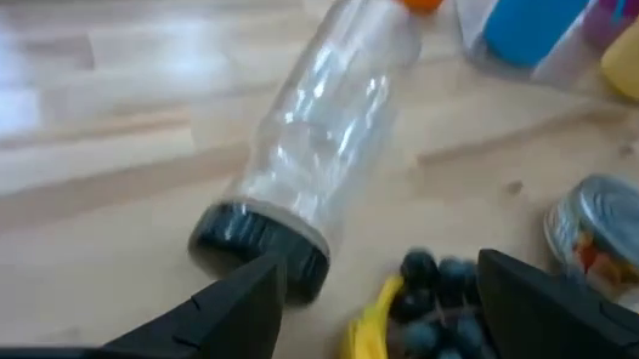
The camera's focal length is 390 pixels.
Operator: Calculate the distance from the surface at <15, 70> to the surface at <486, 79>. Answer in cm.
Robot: about 36.6cm
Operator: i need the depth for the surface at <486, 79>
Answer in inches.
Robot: about 14.1in
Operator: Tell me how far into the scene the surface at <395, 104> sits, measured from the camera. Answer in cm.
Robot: about 31.9cm
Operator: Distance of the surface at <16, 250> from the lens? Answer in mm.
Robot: about 213mm
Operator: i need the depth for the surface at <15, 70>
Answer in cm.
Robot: about 27.7cm
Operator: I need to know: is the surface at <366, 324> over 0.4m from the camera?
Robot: no
